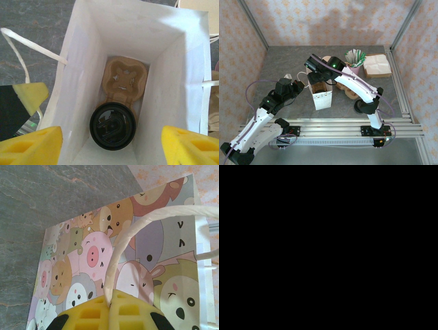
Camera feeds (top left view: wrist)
Prompt: I'm about to grab the takeout coffee @ (113, 125). How wide is it?
Response: 8.9 centimetres

Prompt: Which object, the takeout coffee @ (113, 125) or the cardboard cup carrier @ (124, 77), has more distance to the camera?
Response: the cardboard cup carrier

